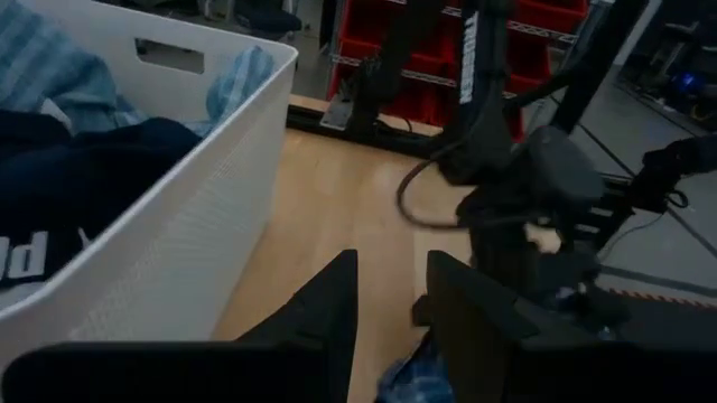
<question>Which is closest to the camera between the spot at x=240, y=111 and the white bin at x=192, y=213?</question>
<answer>white bin at x=192, y=213</answer>
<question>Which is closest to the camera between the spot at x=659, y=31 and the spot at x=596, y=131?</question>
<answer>spot at x=596, y=131</answer>
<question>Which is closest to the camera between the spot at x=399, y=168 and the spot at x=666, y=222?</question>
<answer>spot at x=399, y=168</answer>
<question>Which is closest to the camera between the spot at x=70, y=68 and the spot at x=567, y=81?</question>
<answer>spot at x=70, y=68</answer>
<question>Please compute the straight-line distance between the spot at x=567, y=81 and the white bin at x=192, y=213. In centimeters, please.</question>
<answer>64.5</answer>
